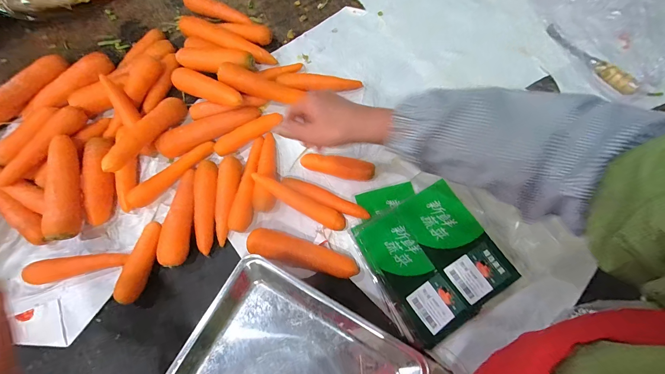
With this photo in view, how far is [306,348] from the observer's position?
331 millimetres

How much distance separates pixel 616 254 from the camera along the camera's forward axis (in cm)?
24.7

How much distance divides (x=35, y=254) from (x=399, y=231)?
0.57 meters

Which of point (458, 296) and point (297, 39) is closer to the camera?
point (458, 296)

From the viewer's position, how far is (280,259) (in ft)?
1.43

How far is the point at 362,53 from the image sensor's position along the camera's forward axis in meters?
0.58

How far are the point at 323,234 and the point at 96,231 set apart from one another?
35.7 centimetres

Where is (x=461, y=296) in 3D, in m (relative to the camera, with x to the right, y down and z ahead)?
(0.193, 0.165, 0.437)

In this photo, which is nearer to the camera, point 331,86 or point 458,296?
point 458,296

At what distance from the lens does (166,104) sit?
476 mm

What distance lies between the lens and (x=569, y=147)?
25.7 centimetres

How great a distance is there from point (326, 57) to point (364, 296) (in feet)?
1.47

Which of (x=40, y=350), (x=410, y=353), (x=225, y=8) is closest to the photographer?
(x=410, y=353)

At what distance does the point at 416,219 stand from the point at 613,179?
26.3cm

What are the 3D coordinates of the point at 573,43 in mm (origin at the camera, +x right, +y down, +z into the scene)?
(487, -290, 587)

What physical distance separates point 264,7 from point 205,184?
0.41 meters

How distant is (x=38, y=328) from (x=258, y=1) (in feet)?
2.24

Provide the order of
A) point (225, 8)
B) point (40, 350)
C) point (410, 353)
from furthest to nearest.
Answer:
point (225, 8) → point (40, 350) → point (410, 353)

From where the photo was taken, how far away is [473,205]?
1.589ft

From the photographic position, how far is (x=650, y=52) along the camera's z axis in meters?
0.56

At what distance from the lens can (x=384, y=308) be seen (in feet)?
1.43

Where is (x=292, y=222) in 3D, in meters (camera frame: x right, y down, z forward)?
(-0.066, 0.058, 0.478)
